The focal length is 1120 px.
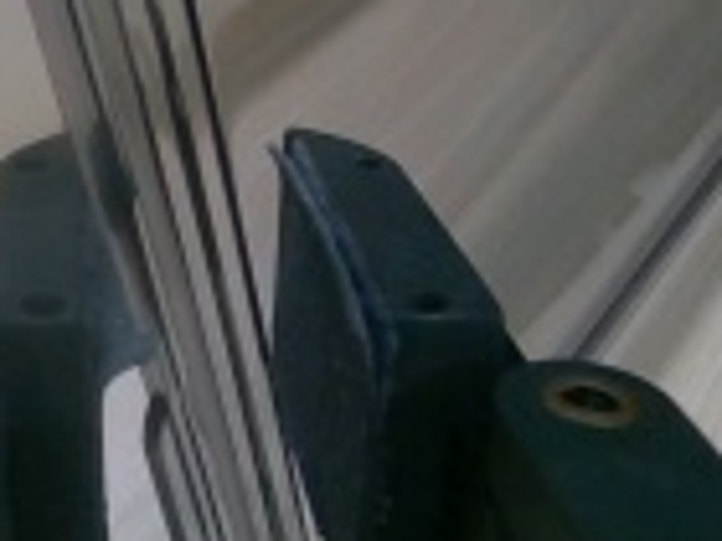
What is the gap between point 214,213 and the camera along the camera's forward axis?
8.3cm

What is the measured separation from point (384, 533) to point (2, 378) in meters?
0.030

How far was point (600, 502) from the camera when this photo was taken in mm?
69

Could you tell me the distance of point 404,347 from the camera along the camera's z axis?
8.0 centimetres

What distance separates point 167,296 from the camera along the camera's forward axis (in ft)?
0.273

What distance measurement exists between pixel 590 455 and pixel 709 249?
10.39 inches

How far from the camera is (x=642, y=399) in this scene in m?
0.079

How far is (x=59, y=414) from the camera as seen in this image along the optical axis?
77mm

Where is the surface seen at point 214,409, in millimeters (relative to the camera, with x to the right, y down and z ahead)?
(-12, 11, 91)

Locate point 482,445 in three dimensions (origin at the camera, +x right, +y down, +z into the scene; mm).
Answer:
(8, 12, 82)

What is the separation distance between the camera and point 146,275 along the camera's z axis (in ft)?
0.268

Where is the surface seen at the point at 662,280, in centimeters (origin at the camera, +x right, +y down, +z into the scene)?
(7.4, 0.2, 31.4)

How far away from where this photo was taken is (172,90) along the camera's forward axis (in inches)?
2.95

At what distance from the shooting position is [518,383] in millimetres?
80
